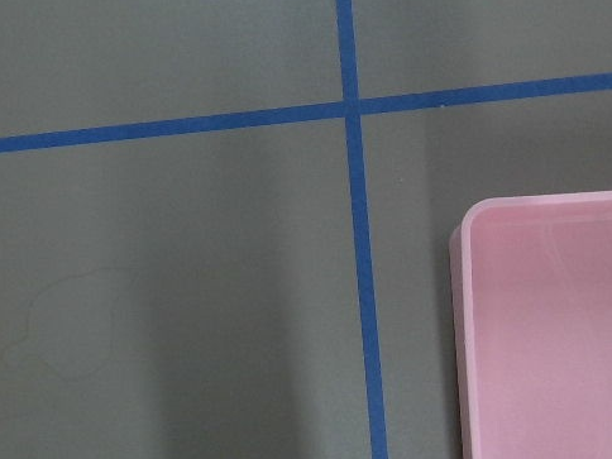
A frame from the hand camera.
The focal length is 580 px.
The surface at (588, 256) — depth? ~35.8 cm
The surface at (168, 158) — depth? ~38.6 cm
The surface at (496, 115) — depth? ~36.7 cm
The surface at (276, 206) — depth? ~37.9 cm
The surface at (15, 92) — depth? ~39.7 cm
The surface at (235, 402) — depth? ~37.9 cm
